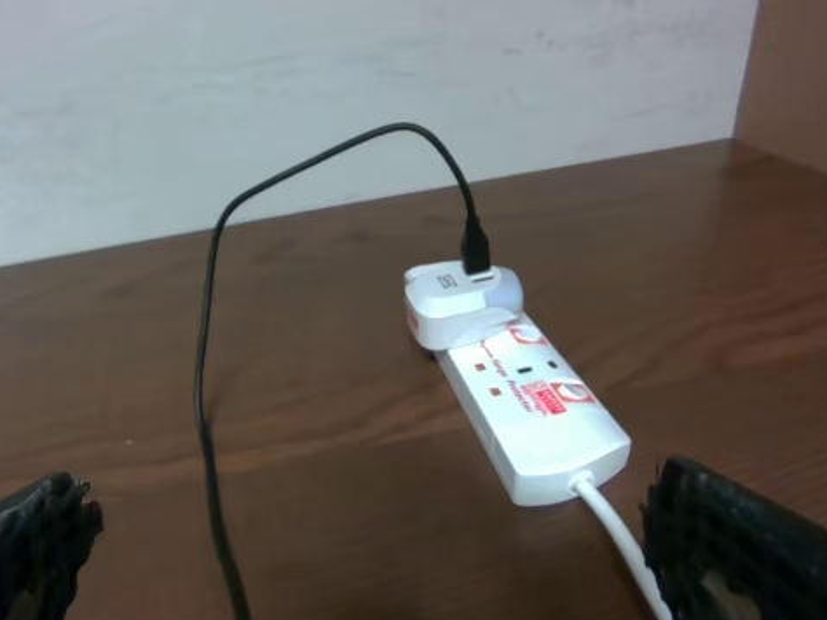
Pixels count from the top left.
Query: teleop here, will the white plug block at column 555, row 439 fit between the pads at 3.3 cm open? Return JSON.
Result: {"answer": false}
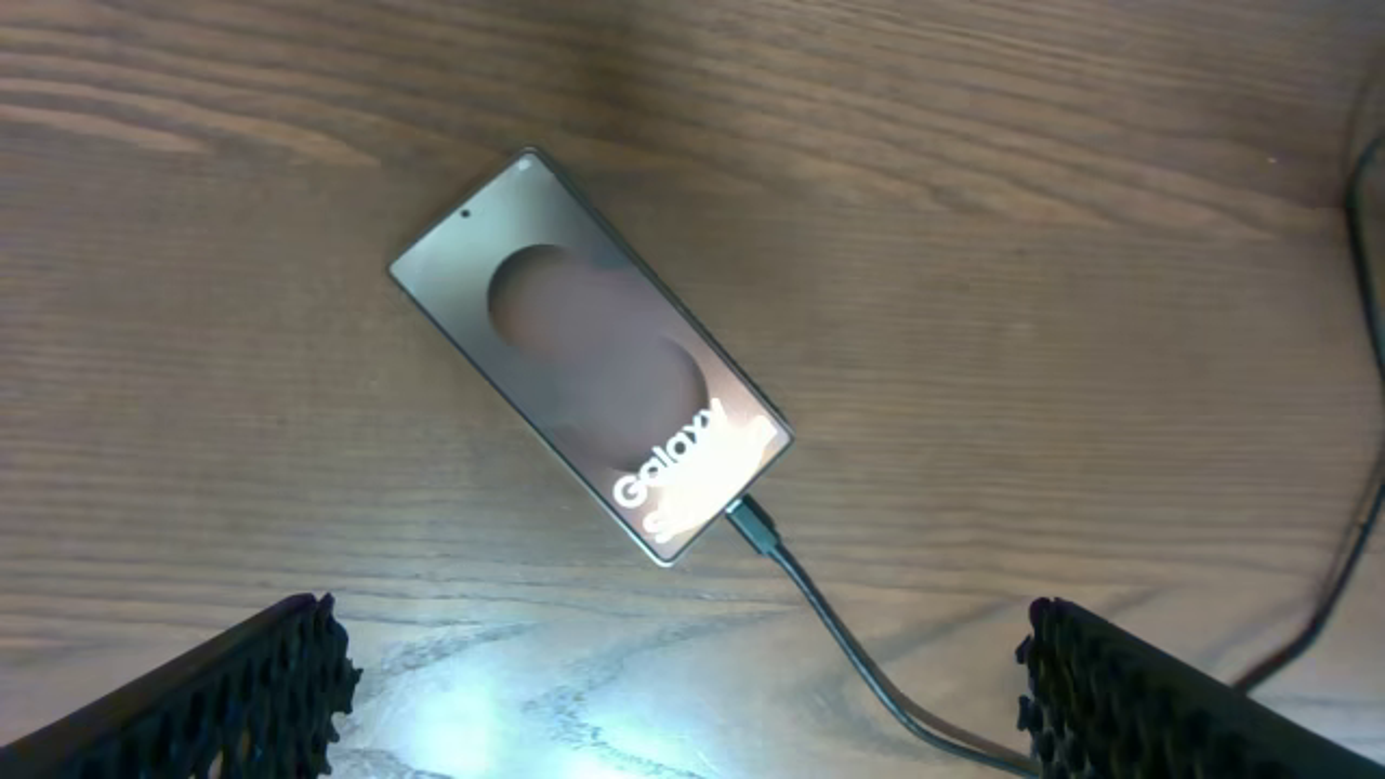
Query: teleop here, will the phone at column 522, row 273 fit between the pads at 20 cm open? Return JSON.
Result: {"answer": true}
